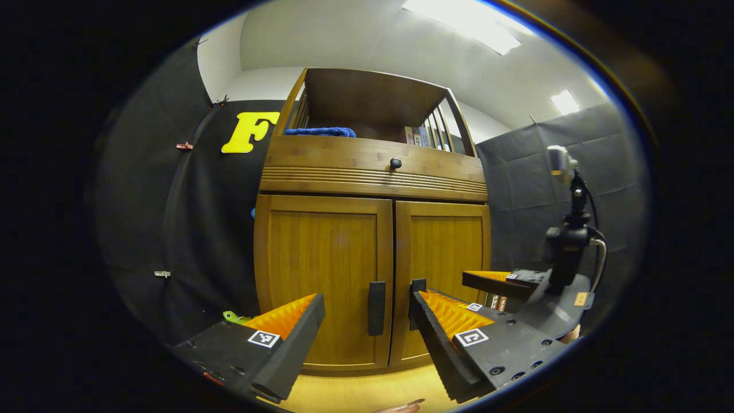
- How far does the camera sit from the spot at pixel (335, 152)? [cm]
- About 37.7 cm from the camera.
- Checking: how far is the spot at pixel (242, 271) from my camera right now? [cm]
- The spot at pixel (242, 271) sits about 63.9 cm away.
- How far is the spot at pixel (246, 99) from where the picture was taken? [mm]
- Maybe 891 mm.
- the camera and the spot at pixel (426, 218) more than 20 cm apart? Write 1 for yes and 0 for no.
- 1
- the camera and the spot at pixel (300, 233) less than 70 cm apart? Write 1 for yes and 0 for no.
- 1
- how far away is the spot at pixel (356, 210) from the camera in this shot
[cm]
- Roughly 35.8 cm from the viewpoint.
